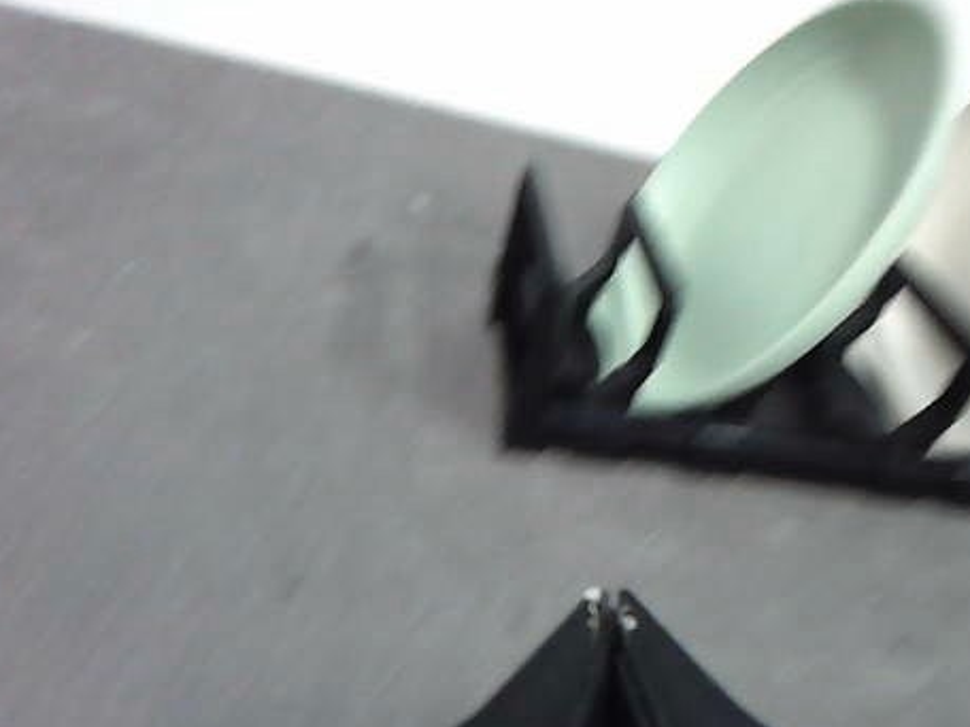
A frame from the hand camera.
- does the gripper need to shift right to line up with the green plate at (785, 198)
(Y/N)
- Y
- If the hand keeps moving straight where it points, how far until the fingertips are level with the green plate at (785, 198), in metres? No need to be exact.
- 0.34m
